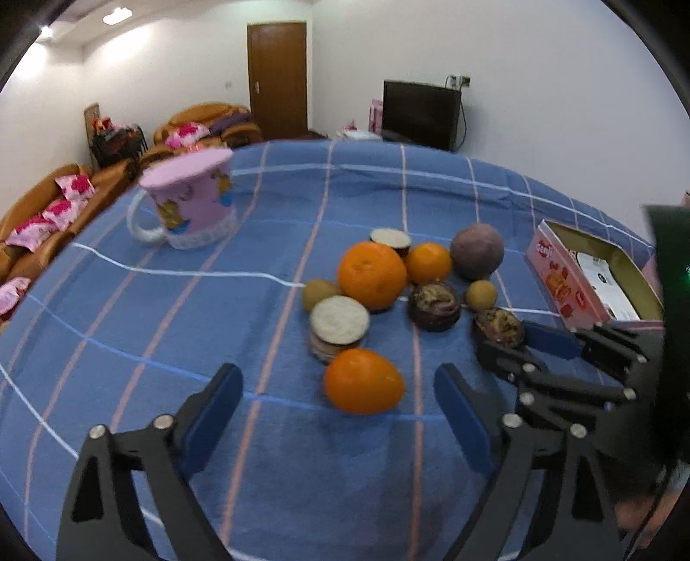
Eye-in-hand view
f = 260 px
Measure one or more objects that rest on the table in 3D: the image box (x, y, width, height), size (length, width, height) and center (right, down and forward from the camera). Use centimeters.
- orange fruit: [324, 348, 81, 67]; [3.6, 2.9, 3.0]; [0.9, 5.5, 12.3] cm

